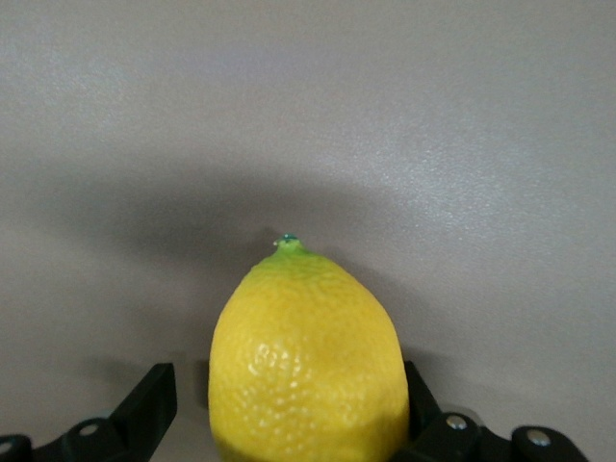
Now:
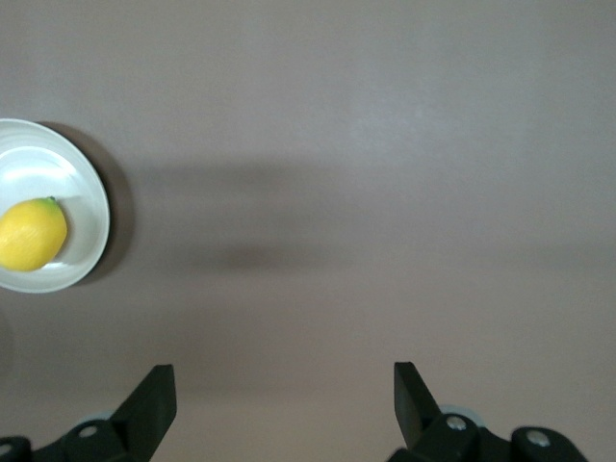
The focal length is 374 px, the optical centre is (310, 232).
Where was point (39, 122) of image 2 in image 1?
out of view
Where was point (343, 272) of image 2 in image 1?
[417, 303]
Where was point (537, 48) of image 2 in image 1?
out of view
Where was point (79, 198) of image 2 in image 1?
out of view
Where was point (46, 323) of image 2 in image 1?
out of view
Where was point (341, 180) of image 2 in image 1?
[498, 30]
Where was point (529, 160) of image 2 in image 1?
out of view
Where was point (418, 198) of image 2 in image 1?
out of view
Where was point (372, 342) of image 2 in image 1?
out of view
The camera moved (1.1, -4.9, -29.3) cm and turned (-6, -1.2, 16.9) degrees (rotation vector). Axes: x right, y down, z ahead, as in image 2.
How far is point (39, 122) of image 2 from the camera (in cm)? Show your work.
Same point in image 1: out of view, so can't triangulate
Estimated depth ≈ 41.9 cm
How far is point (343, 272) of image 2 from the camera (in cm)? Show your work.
Same point in image 1: (417, 303)
Lens distortion: small
With the camera's turn undone = (417, 303) rotated by (6, 1.2, -16.9) degrees = (435, 229)
Shift in x = 435 − 343 = 92 px
Pixels from centre = 435 − 310 = 125 px
Depth = (focal length × move right − pixels from centre × move ahead) ÷ shift = (374 × 1.1 − 125 × (-29.3)) ÷ 92 = (411.4 − (-3662.5)) ÷ 92 = 4073.9 ÷ 92 = 44.3 cm
